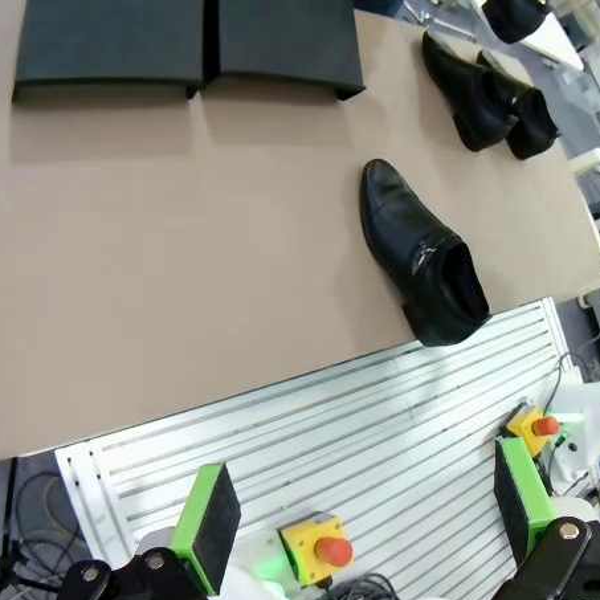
**Question:** How wide is the lone loafer where the fingers would close on it, in metres?
**Answer:** 0.102

**Question:** Depth of the lone loafer from the viewer, in metres?
**Answer:** 0.584

**Question:** I'd like the distance from the camera to the red stop button. [metres]
**Answer:** 0.553

